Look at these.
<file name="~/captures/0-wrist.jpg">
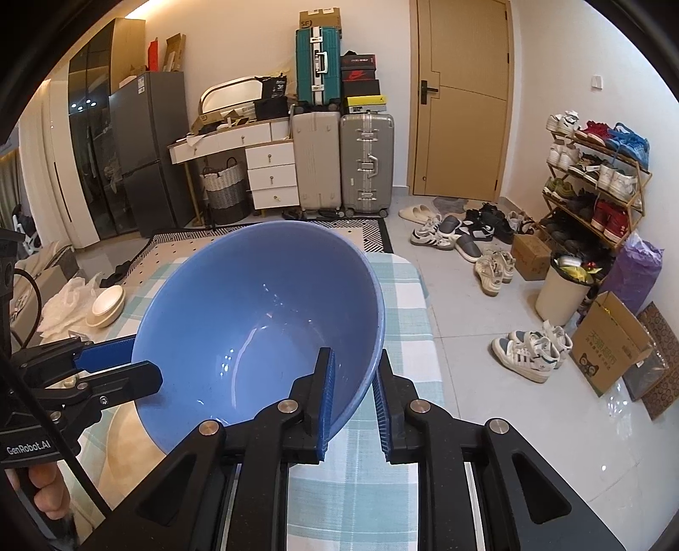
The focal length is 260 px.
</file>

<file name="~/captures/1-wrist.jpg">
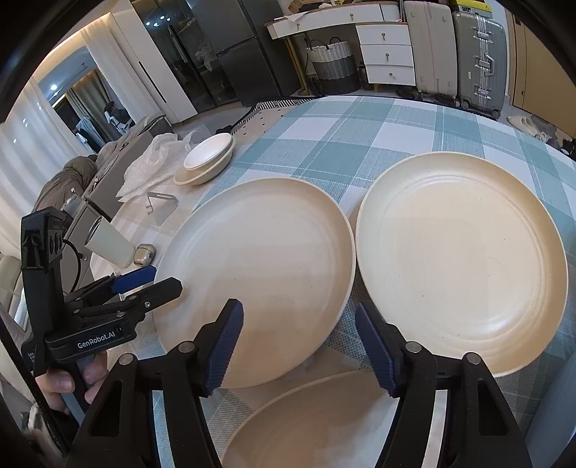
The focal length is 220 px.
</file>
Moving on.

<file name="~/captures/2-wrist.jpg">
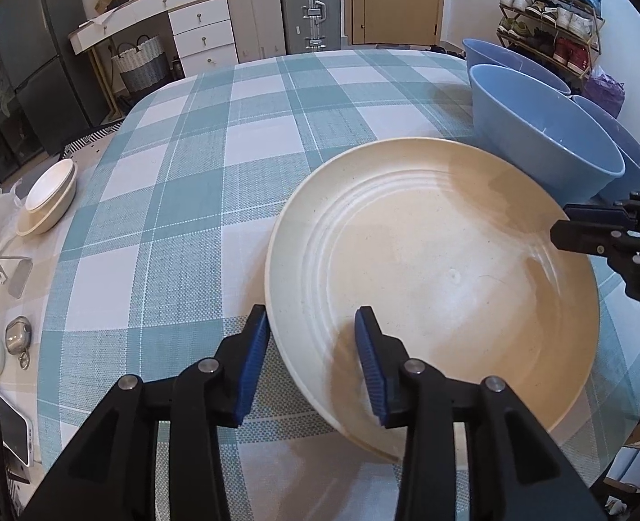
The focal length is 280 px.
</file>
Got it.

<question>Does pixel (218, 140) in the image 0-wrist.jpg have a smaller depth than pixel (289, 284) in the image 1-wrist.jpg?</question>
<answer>Nope</answer>
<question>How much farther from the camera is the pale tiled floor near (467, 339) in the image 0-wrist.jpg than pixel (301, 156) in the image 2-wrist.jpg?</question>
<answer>79 cm</answer>
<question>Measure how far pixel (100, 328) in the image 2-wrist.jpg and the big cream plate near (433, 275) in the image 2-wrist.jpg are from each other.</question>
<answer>28 cm</answer>
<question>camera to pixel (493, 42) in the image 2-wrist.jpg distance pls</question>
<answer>152 cm</answer>
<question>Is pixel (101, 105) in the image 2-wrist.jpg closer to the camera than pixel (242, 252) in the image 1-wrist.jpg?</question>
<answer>Nope</answer>
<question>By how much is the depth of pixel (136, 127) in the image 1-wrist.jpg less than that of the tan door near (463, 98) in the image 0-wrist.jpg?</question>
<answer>54 cm</answer>
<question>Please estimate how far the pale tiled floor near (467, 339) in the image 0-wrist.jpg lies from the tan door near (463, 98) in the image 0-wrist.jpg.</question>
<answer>218 cm</answer>
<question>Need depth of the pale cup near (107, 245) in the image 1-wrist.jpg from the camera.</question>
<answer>40 cm</answer>
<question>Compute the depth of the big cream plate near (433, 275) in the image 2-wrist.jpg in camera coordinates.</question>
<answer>19 cm</answer>
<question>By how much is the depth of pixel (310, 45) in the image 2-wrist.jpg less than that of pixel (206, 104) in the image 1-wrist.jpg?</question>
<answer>68 cm</answer>
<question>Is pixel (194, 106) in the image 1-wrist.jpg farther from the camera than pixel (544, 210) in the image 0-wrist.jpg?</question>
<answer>Yep</answer>
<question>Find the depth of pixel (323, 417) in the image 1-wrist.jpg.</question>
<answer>11 cm</answer>
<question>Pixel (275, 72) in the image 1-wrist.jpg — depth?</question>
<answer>152 cm</answer>
